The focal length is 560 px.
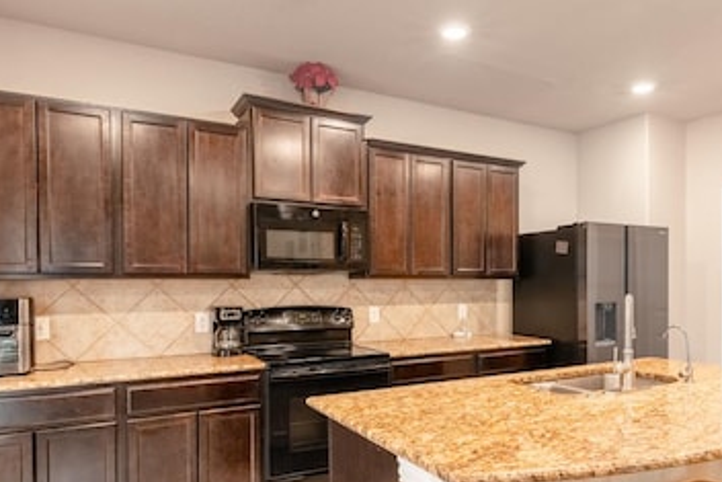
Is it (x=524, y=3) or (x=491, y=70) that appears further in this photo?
(x=491, y=70)

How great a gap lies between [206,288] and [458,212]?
1948 mm

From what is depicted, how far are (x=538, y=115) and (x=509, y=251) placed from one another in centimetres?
128

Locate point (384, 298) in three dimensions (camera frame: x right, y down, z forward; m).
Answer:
(0.21, 0.46, 4.39)

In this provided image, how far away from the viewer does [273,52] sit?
12.2 ft

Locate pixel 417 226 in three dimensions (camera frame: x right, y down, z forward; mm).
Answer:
(447, -97, 4206)

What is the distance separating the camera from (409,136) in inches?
181

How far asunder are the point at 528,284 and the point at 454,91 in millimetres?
1684

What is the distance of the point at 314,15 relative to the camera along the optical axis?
10.6 feet

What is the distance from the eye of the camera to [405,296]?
14.7ft

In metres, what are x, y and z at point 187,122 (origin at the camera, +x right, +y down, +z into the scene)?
(-0.99, -0.68, 3.49)

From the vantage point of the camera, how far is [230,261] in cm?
354

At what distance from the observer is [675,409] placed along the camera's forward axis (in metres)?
1.76

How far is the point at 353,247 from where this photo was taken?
12.6ft

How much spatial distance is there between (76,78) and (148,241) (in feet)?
3.51

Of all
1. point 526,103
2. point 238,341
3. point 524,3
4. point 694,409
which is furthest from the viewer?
point 526,103

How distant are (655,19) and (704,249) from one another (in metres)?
2.44

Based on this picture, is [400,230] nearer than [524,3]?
No

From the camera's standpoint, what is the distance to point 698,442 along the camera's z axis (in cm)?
138

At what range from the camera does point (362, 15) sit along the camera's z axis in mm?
3194

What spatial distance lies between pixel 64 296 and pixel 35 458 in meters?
1.00

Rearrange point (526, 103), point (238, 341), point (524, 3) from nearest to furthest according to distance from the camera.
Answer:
point (524, 3), point (238, 341), point (526, 103)

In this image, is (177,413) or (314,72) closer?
(177,413)
